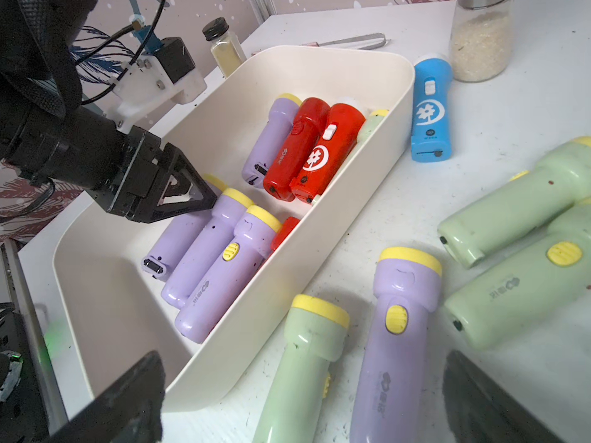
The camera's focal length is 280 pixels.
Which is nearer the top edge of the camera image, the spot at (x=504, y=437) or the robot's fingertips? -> the robot's fingertips
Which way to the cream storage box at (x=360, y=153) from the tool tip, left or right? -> right
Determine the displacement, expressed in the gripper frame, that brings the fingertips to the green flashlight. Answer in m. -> left: 0.000 metres, down: 0.087 metres, forward: 0.059 metres
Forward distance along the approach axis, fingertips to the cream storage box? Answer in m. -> 0.154 metres
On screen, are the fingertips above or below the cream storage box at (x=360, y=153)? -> below
